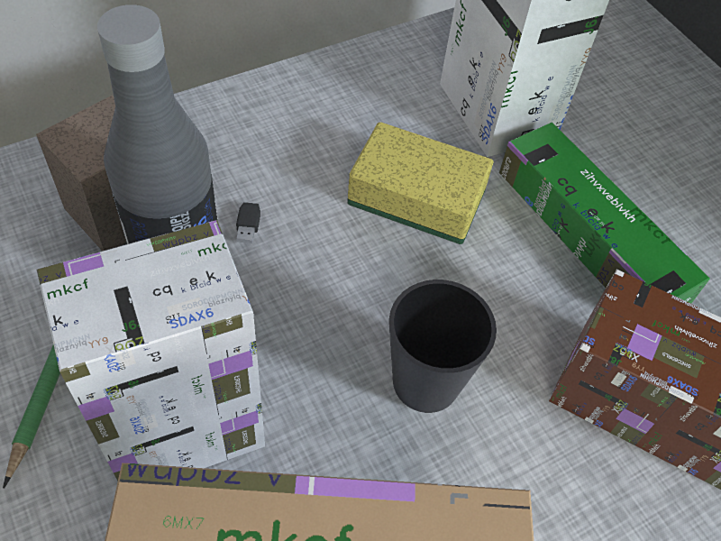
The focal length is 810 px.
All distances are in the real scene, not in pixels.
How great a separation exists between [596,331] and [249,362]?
8.53 inches

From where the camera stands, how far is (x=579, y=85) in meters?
0.733

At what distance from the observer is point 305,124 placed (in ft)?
2.240

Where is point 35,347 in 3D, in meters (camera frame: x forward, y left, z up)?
(0.549, 0.221, -0.052)

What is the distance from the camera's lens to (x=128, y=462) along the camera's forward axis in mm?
459

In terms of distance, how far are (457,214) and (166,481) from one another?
35.6 cm

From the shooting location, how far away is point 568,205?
0.603 m

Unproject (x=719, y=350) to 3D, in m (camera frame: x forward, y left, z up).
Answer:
(0.493, -0.220, -0.049)

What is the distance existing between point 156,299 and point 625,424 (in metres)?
0.315

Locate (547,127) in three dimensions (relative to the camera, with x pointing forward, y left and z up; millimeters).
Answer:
(645, -150, 114)

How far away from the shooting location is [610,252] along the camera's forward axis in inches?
22.95

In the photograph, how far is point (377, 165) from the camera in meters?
0.613

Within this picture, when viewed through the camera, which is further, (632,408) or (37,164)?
(37,164)

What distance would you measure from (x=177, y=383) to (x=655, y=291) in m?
0.304

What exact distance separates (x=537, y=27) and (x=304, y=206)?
0.218 m

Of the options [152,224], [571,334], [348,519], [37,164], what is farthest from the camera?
[37,164]

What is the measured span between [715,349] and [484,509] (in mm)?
269

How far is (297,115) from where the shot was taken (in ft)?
2.258

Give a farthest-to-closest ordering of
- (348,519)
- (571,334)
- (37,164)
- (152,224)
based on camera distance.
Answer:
(37,164) → (571,334) → (152,224) → (348,519)

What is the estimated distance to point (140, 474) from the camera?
0.290 meters

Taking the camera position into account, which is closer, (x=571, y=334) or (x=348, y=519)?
(x=348, y=519)

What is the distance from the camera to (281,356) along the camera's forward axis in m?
0.557

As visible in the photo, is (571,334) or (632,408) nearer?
(632,408)
